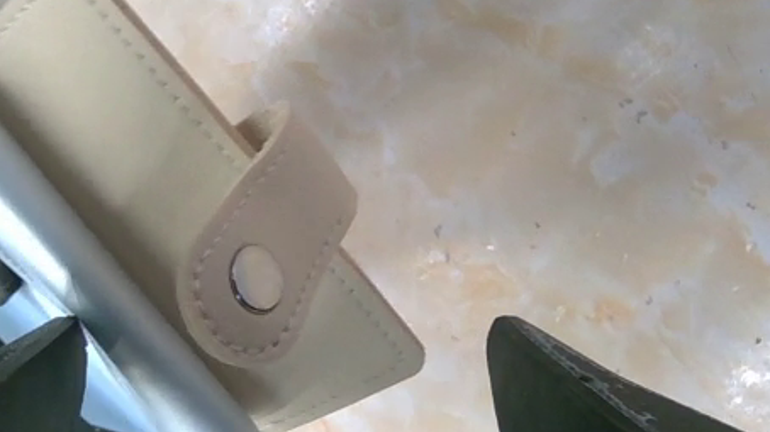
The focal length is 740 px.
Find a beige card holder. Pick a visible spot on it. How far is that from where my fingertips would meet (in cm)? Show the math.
Where the fingertips would meet: pixel (286, 331), depth ≈ 14.9 cm
Beige card holder: pixel (212, 200), depth ≈ 13.3 cm
Ahead = object depth - fingertip depth = 13.3 - 14.9 = -1.6 cm
Right of the fingertips ≈ -1.3 cm
Down from the fingertips ≈ -2.6 cm
Total distance = √(ahead² + right² + down²) = √((-1.6)² + (-1.3)² + (-2.6)²) = 3.3 cm
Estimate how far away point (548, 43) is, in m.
0.266
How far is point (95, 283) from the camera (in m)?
0.139
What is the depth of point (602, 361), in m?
0.280
